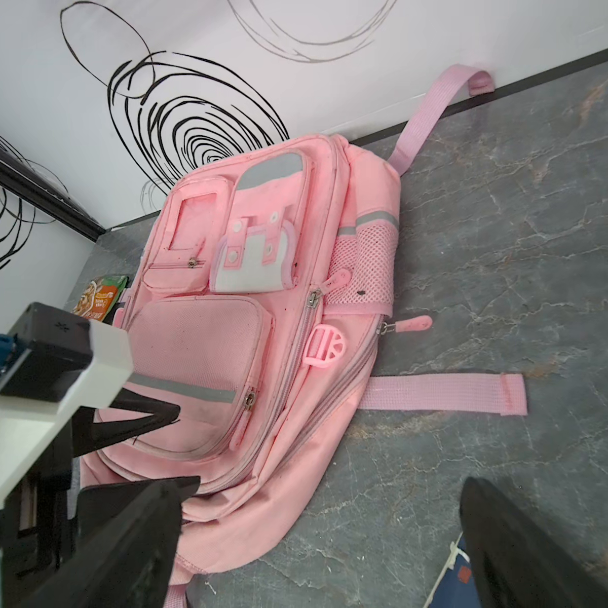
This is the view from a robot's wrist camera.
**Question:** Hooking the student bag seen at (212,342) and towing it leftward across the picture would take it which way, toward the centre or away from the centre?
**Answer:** away from the centre

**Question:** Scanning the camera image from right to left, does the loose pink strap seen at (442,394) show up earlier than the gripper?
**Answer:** yes

